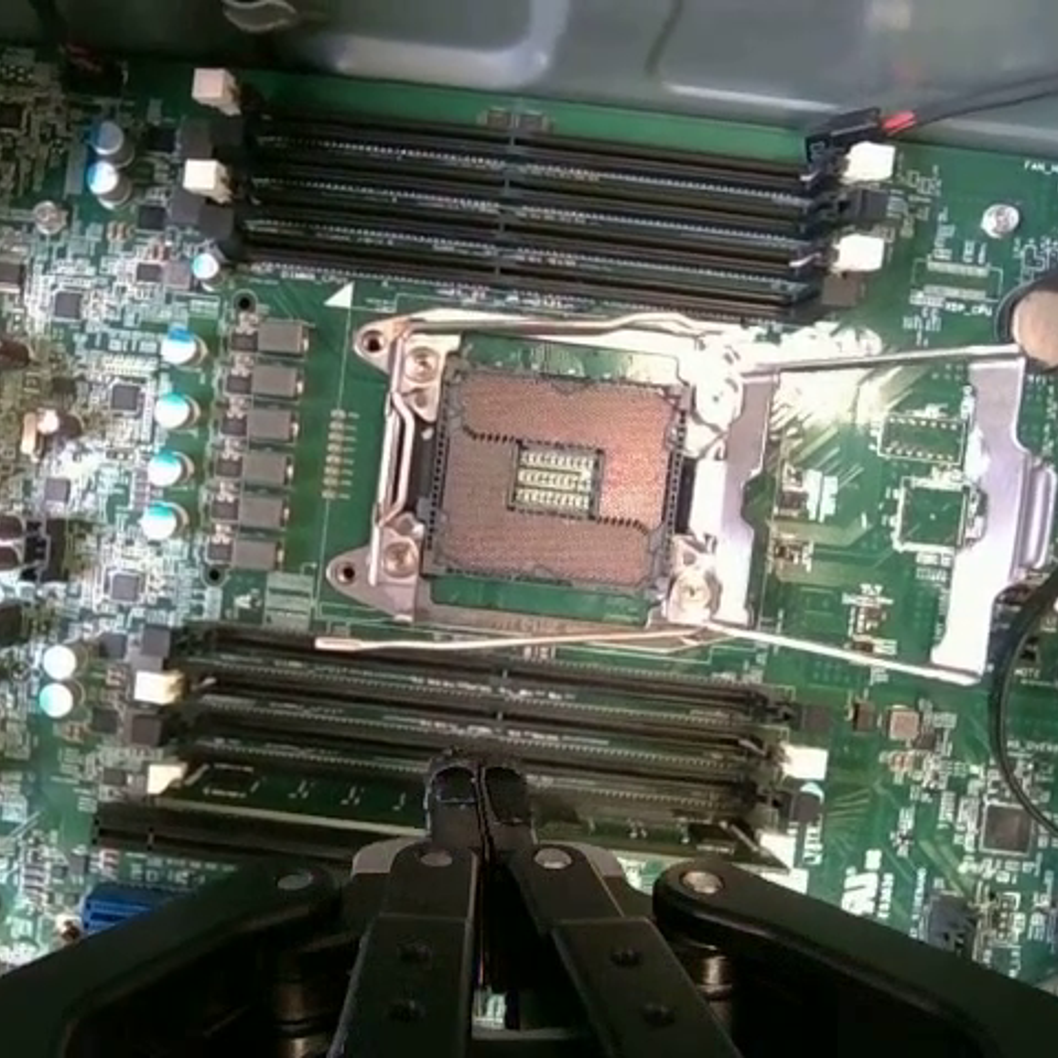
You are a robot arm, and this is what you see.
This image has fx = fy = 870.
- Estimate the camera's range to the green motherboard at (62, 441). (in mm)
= 211
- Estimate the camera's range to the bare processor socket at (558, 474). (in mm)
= 208
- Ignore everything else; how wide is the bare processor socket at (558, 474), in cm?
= 5.6
